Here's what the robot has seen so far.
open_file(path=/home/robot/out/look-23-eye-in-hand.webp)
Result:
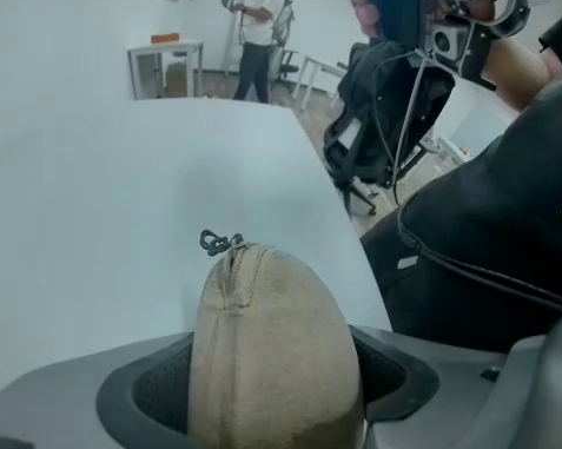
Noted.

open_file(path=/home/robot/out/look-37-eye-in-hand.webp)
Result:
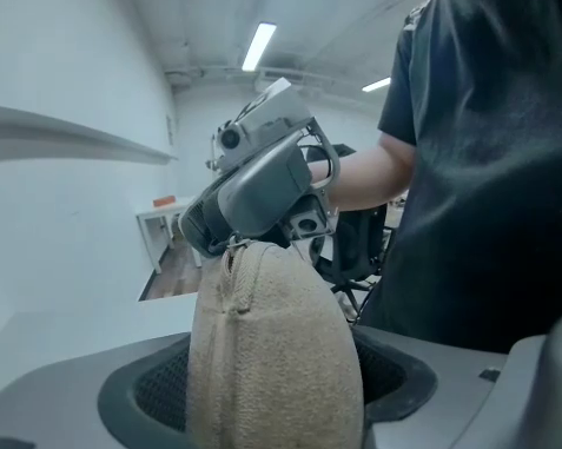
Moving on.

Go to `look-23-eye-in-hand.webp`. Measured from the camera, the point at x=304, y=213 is 21 cm away.
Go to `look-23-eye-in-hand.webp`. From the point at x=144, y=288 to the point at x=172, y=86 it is 313 cm.
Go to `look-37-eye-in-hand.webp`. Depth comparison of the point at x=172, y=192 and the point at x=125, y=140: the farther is the point at x=172, y=192.
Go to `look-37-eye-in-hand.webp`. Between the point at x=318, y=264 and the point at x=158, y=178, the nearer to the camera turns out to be the point at x=318, y=264.
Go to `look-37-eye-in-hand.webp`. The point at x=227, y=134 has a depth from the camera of 15 cm.
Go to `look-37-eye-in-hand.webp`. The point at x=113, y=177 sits 124 cm from the camera.
